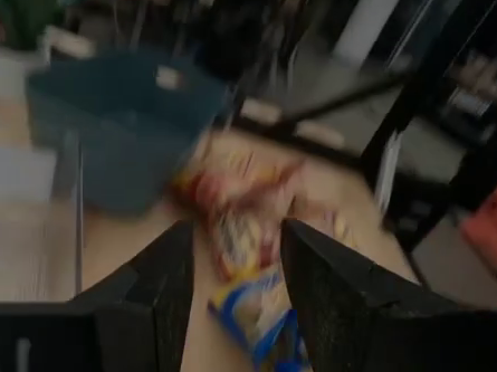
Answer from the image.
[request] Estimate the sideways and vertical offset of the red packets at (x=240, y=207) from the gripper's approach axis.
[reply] 1.0 in right; 5.0 in down
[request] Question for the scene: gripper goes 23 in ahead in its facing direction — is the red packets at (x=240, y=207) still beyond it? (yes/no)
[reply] no
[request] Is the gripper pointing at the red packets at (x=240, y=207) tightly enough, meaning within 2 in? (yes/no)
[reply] no
